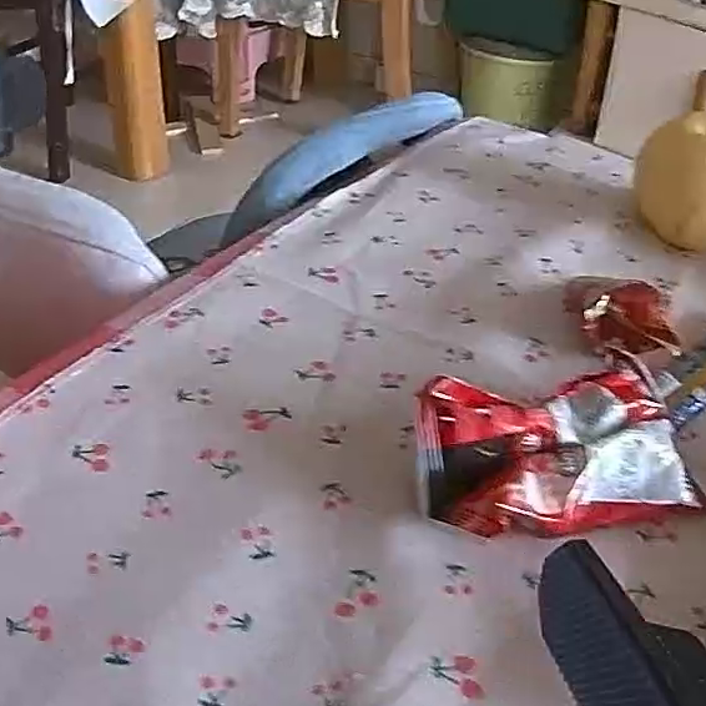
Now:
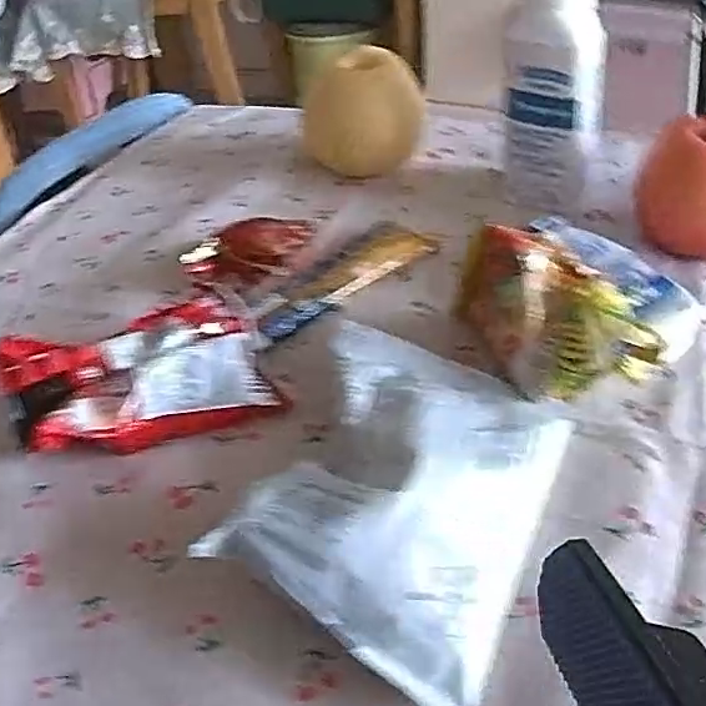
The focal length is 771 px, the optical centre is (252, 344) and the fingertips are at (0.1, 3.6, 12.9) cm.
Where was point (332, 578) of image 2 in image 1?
out of view
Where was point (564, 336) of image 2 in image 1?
out of view
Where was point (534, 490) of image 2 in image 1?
out of view
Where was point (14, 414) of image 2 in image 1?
[427, 471]
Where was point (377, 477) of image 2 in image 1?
out of view
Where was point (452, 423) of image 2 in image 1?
out of view
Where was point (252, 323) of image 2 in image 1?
[663, 406]
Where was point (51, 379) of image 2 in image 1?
[492, 441]
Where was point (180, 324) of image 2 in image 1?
[611, 398]
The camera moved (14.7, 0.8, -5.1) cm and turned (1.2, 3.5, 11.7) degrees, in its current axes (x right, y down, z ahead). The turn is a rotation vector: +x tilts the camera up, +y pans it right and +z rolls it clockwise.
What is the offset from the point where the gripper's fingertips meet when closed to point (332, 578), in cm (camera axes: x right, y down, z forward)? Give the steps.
Match in image 1: out of view, so can't triangulate
Depth by eye ≈ 20.4 cm
Right of the camera ≈ 2.2 cm
Down from the camera ≈ 6.4 cm
From the fingertips = (right, down, depth) − fingertips = (2.2, 6.4, 20.4) − (0.1, 3.6, 12.9) = (2.1, 2.8, 7.5) cm
Is that point where the fingertips would close? no
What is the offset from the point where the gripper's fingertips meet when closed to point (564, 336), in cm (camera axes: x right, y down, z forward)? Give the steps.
Match in image 1: out of view, so can't triangulate
Depth by eye ≈ 26.1 cm
Right of the camera ≈ 11.2 cm
Down from the camera ≈ -0.3 cm
From the fingertips = (right, down, depth) − fingertips = (11.2, -0.3, 26.1) − (0.1, 3.6, 12.9) = (11.1, -3.9, 13.2) cm
Is that point where the fingertips would close? no
